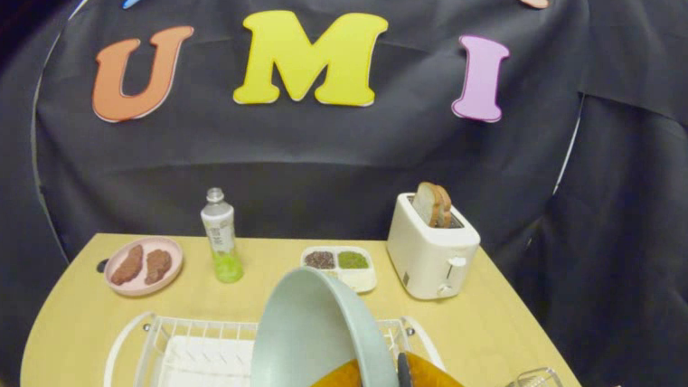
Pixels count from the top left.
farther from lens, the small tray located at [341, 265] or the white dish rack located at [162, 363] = small tray
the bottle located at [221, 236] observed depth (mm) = 514
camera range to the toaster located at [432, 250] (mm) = 503
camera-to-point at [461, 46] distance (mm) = 678
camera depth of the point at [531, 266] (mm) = 906
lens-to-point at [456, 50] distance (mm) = 683
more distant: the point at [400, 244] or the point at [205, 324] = point at [400, 244]
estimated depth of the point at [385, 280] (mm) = 613
